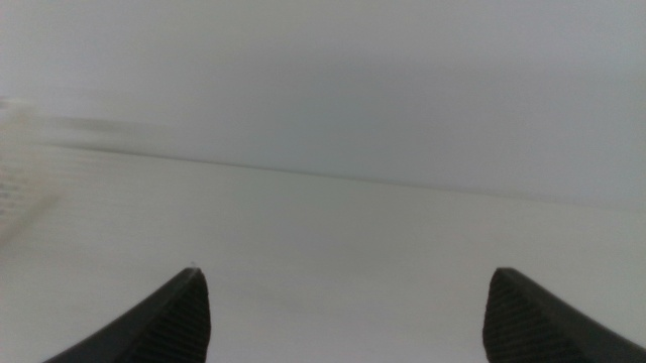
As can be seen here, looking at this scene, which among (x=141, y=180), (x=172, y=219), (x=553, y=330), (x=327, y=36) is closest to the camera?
(x=553, y=330)

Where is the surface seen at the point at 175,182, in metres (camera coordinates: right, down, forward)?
(-0.214, 0.002, 0.663)

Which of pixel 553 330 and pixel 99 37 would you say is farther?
pixel 99 37

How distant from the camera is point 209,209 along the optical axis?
24.19 inches

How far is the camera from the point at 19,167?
0.623m

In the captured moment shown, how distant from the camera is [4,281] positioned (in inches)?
20.31

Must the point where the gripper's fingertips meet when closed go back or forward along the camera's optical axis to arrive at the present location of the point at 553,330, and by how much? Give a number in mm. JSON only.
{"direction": "back", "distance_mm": 31}

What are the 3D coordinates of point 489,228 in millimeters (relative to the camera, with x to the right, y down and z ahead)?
(197, 57, 544)

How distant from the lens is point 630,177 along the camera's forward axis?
54.5 cm

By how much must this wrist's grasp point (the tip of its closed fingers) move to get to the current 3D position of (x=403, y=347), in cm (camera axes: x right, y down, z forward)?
(6.7, 12.2, 30.4)

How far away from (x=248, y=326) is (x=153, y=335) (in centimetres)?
39.0

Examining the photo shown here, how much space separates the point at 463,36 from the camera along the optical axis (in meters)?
0.500

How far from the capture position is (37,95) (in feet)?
2.443

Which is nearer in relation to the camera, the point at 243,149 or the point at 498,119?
the point at 498,119

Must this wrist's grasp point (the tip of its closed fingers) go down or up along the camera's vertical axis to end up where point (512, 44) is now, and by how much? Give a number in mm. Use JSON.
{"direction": "up", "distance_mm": 177}

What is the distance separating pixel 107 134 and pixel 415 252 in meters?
0.542

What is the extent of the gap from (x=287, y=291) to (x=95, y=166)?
0.390 m

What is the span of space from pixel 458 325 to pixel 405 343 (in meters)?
0.056

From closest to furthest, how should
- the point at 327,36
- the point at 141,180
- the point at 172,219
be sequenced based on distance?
the point at 327,36
the point at 172,219
the point at 141,180

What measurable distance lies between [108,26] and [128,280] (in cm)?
34.6

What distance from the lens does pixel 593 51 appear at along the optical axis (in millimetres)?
472

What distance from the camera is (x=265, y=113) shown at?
0.641 metres

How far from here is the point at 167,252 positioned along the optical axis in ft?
1.798

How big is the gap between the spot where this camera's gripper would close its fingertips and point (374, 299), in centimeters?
36.6

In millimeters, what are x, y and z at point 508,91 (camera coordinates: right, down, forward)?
(211, -102, 524)

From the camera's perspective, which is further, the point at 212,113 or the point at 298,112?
the point at 212,113

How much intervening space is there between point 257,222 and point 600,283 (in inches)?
15.25
